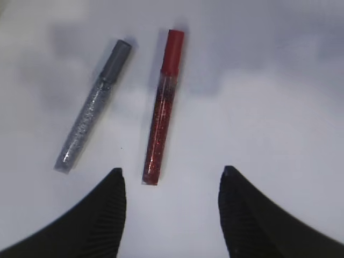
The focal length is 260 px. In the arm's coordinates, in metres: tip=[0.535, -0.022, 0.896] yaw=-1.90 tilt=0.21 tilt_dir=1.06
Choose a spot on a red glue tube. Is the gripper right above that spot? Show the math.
Red glue tube: pixel (162, 107)
Going straight down, the gripper lands at: (194, 104)
Gap right in the image ~ -0.024 m
Gap up in the image ~ -0.001 m
Image right, in the arm's axes = (cos(yaw), sin(yaw)) = (cos(-1.90), sin(-1.90)) = (-0.323, -0.946)
Image up, in the arm's axes = (-sin(yaw), cos(yaw)) = (0.946, -0.323)
Move = gap right * image right + gap up * image up = -0.024 * (-0.323, -0.946) + (-0.001) * (0.946, -0.323) = (0.007, 0.023) m
New position = tip + move = (0.535, -0.022) + (0.007, 0.023) = (0.542, 0.001) m
Length of the move = sqrt(0.007**2 + 0.023**2) = 0.024 m
Lined up (within 0.02 m)? 0.024 >= 0.02, so no
